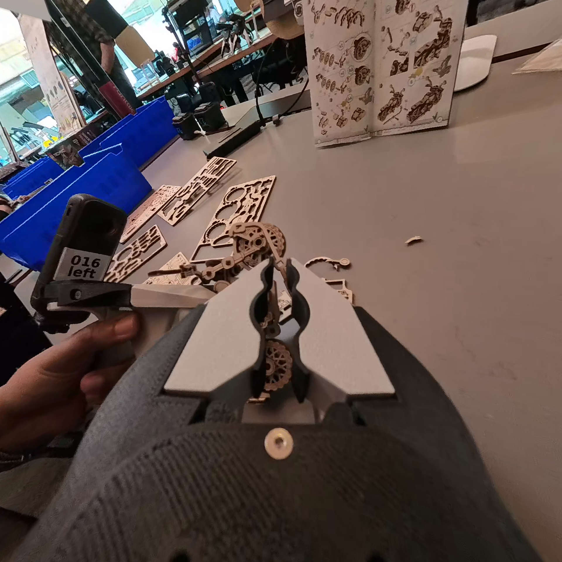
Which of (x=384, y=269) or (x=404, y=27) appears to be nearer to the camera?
(x=384, y=269)

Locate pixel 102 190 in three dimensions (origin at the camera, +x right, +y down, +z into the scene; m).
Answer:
(-0.363, -0.184, 0.481)

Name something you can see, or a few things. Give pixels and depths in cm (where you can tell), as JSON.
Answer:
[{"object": "instruction booklet", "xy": [380, 69], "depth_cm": 28.3}, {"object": "thin curved wooden strip", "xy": [282, 269]}, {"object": "wheel", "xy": [258, 241], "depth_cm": 16.7}]

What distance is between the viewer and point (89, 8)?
70.80 inches

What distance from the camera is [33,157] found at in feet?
11.345

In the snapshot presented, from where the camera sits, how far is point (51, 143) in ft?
11.716

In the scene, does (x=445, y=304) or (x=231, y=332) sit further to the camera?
(x=445, y=304)

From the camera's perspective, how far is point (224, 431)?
52 mm

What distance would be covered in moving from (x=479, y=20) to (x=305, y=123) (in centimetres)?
296.0

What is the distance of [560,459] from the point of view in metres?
0.106

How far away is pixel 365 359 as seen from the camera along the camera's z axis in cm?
7.3

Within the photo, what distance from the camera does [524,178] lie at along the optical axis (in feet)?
0.643

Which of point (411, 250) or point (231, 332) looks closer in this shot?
point (231, 332)

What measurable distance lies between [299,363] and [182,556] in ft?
0.146

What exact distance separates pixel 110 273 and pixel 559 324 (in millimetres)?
510

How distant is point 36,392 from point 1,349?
938mm

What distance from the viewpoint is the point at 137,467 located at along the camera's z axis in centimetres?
4.6

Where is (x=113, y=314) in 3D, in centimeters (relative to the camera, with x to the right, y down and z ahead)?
(-12.5, 2.5, 17.6)
